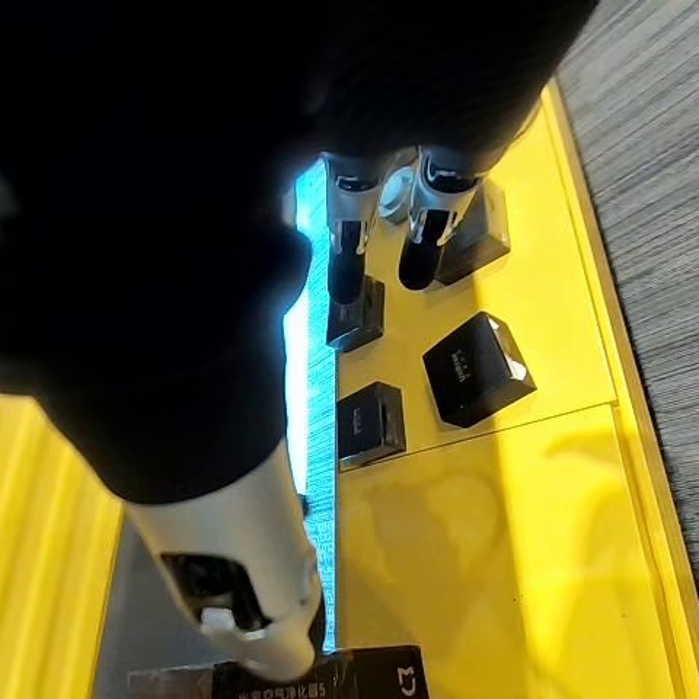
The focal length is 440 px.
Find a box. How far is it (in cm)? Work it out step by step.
Pixel: (478, 374)
Edges: (433, 391), (515, 347)
Apparent span = sqrt((515 - 433)**2 + (391 - 347)**2) = 93 px
True span ~ 10.4 cm
Depth = focal length * true span / apparent span = 440 * 10.4 / 93 = 49.2 cm
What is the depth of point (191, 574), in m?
0.092
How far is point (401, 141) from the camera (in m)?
0.067
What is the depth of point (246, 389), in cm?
7.0
